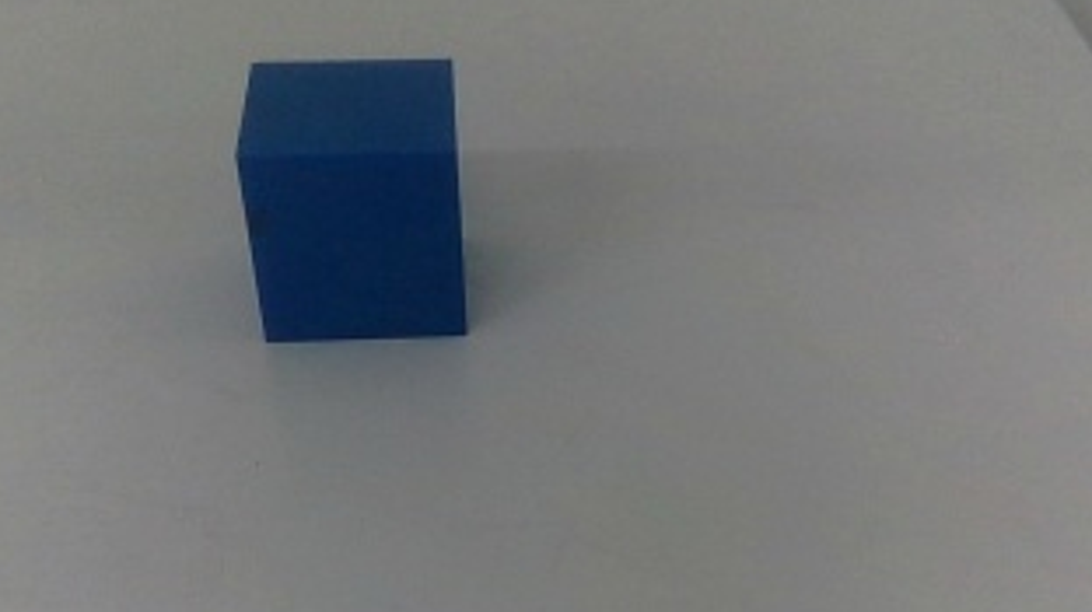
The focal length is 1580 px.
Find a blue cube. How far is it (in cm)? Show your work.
Position in the image: (355, 201)
Endpoints: (345, 62), (353, 339)
Size in the image = √((353 - 345)² + (339 - 62)²) = 277 px
Actual size ≈ 7.1 cm
Distance from the camera = focal length · actual size / size in the image = 1580 · 7.1 / 277 = 40.5 cm
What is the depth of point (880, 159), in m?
0.472
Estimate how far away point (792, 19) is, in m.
0.557
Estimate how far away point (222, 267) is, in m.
0.423
